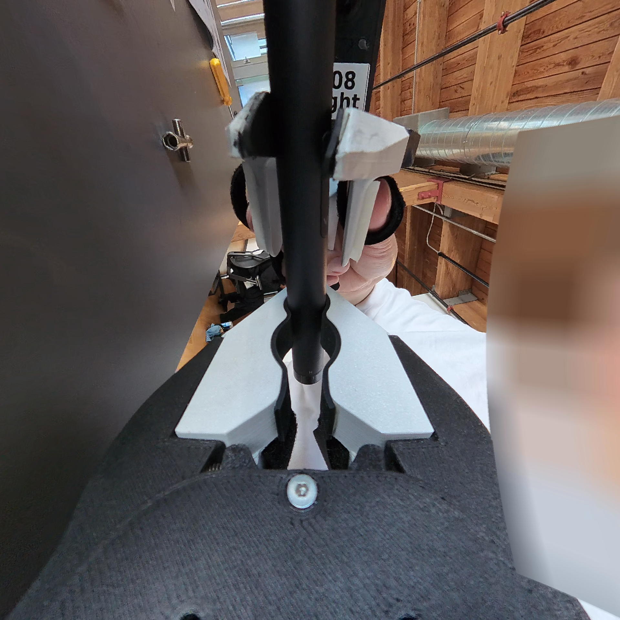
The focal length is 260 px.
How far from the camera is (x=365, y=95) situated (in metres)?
0.174

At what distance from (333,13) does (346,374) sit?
9.4cm

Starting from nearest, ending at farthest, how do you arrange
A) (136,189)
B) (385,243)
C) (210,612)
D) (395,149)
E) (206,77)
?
(210,612)
(395,149)
(136,189)
(385,243)
(206,77)

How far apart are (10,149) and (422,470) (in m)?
0.135

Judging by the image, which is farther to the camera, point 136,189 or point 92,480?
point 136,189

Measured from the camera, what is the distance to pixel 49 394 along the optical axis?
0.226ft

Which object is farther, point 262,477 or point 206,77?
point 206,77

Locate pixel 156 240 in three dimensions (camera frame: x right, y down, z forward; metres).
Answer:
(-0.082, -0.037, 0.139)

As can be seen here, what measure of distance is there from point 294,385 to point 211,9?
32.38 inches

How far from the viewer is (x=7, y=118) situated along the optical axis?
0.073 m

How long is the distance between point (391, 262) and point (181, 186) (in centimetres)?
16.3

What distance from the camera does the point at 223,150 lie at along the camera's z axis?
0.383m

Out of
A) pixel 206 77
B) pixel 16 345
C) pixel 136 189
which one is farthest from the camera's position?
pixel 206 77

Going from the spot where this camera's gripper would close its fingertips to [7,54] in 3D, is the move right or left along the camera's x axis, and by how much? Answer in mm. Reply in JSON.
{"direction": "left", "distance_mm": 89}

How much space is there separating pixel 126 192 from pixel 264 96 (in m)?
0.089

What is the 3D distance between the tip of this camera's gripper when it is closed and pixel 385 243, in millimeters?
57

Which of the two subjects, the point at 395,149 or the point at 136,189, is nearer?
the point at 395,149

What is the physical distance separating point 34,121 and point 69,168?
0.014 metres

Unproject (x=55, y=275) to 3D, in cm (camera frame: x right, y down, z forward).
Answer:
(-7.6, -1.0, 7.8)

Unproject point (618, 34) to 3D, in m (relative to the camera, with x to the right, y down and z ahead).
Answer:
(1.949, -1.744, 1.645)

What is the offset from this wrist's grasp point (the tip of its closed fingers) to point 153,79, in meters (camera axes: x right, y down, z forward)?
(-0.106, -0.143, 0.025)

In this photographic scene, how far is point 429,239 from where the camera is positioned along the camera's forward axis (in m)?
4.251

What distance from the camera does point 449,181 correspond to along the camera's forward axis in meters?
2.785

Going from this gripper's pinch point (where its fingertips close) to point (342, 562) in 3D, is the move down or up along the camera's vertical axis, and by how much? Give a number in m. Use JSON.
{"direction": "down", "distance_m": 0.055}

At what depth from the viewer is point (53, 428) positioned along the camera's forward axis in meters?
0.068

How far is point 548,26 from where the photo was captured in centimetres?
201.4

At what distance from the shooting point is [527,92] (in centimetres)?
227.2
